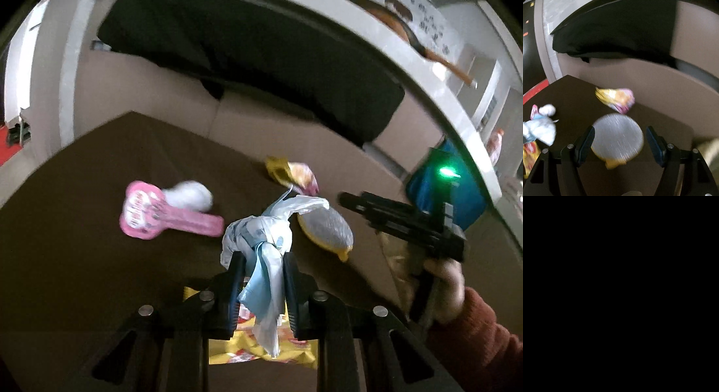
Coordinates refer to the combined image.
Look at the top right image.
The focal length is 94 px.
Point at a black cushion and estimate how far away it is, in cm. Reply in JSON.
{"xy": [620, 38], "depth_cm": 17.3}
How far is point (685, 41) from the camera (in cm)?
11.0
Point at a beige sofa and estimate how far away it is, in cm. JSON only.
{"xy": [666, 94], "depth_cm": 20.5}
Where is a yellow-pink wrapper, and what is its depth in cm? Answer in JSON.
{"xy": [616, 98], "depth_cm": 24.7}
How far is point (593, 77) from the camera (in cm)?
36.7
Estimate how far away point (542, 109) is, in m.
0.205
